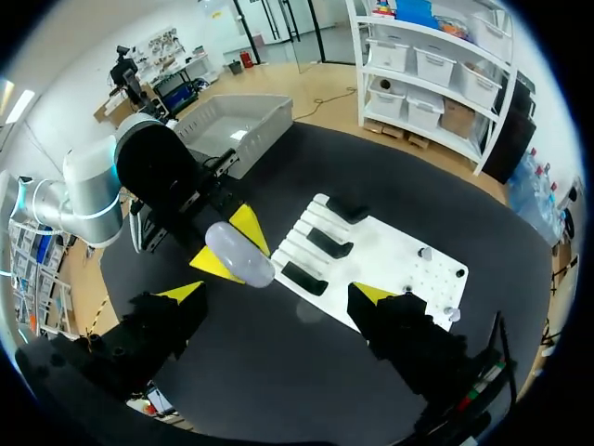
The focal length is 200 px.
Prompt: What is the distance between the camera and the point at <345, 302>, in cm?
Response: Seen from the camera, the point at <345, 302> lies at a depth of 23.5 centimeters.

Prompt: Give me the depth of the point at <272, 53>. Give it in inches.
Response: The z-distance from the camera to the point at <272, 53> is 112.8 inches.

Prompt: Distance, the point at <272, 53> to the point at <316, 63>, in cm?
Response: The distance of the point at <272, 53> from the point at <316, 63> is about 102.3 centimeters.

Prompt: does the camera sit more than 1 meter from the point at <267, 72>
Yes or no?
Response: yes

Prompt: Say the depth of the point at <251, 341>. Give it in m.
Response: The camera is separated from the point at <251, 341> by 0.240 meters.

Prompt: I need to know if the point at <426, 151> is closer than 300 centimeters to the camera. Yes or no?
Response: yes

